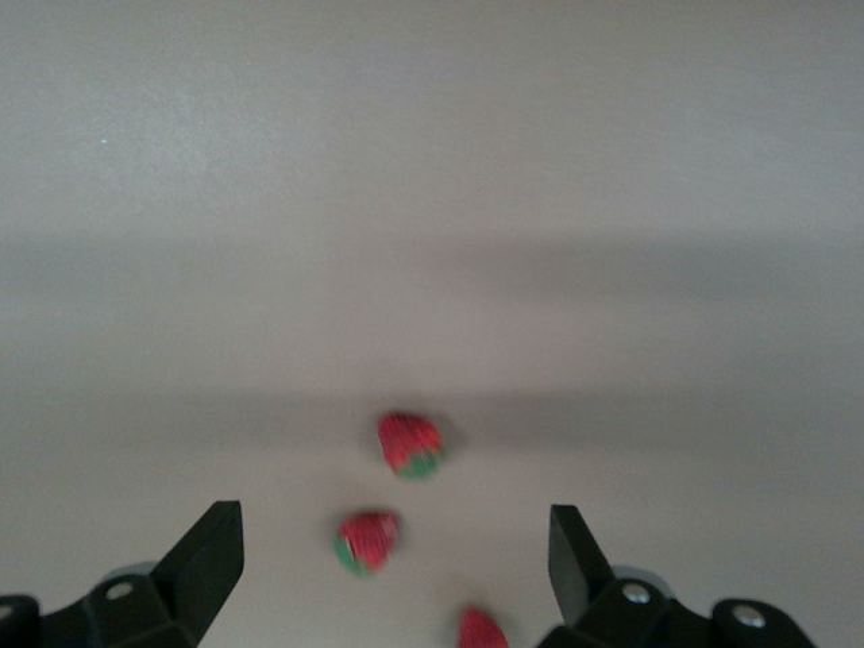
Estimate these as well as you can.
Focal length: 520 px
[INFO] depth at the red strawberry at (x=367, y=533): 29.1 cm
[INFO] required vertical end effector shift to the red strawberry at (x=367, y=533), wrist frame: 7.1 cm down
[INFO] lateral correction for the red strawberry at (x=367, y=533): left
